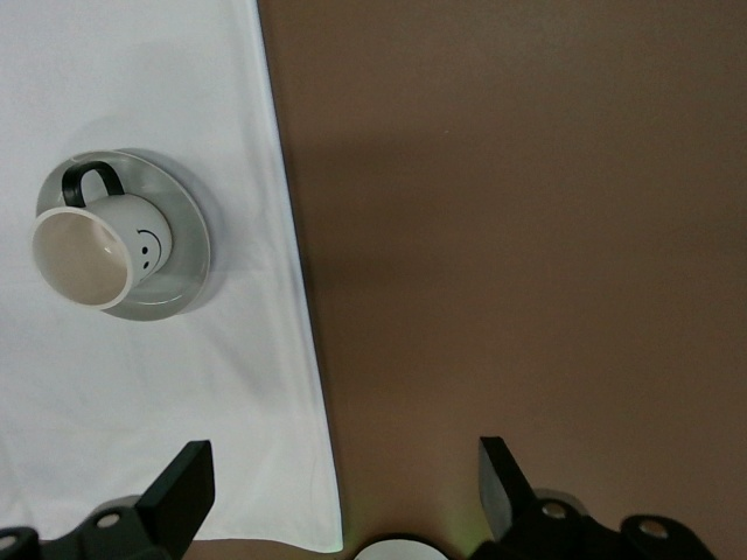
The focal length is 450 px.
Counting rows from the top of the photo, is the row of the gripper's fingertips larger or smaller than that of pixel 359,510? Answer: Smaller
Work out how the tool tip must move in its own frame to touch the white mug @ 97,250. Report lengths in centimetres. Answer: 28.4 cm left, then 5.7 cm up, then 32.5 cm forward
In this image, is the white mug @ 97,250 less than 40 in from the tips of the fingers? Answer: Yes
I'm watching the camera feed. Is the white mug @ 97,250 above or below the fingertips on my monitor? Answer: Above
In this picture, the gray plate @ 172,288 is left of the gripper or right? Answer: Left
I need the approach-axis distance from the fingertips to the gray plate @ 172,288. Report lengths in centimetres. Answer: 33.1 cm
